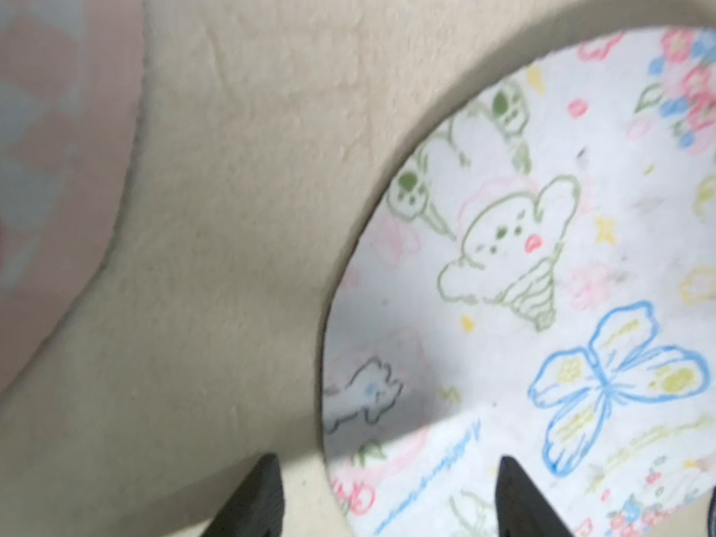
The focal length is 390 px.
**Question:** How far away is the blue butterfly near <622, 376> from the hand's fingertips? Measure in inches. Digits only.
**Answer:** 2.9

